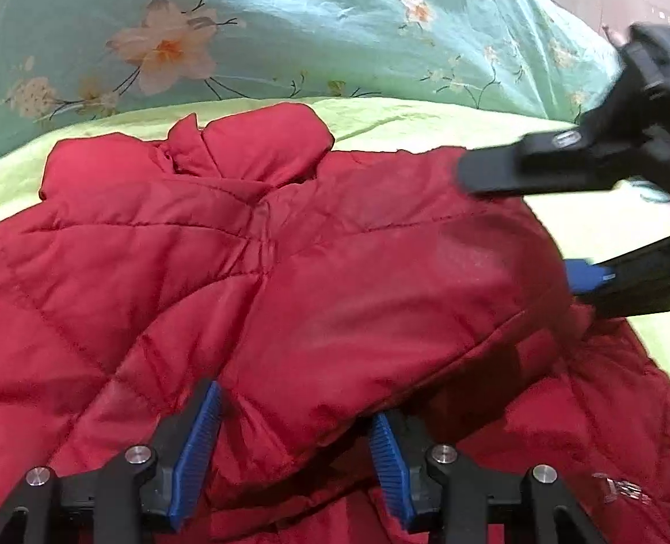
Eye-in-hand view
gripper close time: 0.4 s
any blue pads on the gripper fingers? yes, there are
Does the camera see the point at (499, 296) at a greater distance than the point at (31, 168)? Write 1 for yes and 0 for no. 0
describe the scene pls Black grippers with blue pads are working on a red quilted garment. It's lying on a pale green sheet, with a teal flower-print fabric behind it.
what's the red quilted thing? It's a puffy red garment, most likely a padded jacket.
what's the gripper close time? 0.4 s
